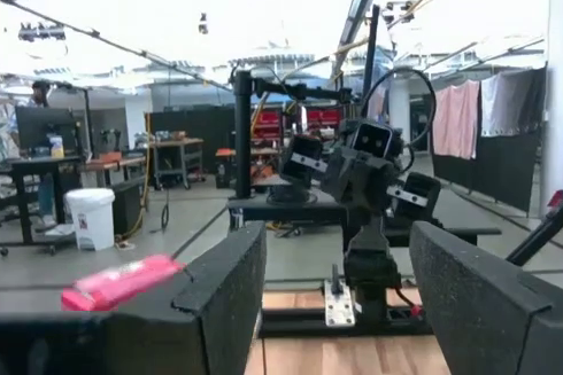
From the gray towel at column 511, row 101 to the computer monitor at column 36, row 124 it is 5004 mm.
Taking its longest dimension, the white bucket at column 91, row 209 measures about 612 mm.
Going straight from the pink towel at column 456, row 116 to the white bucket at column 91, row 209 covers 5010 mm.
